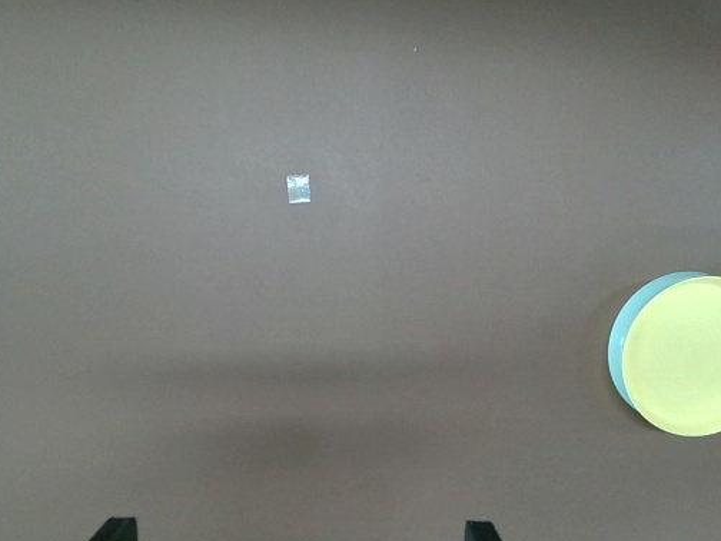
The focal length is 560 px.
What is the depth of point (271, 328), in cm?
63.2
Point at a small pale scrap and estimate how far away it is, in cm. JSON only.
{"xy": [299, 185], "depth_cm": 61.2}
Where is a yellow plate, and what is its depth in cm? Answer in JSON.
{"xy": [703, 345], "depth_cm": 62.8}
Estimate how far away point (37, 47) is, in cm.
58.3
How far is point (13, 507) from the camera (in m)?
0.650
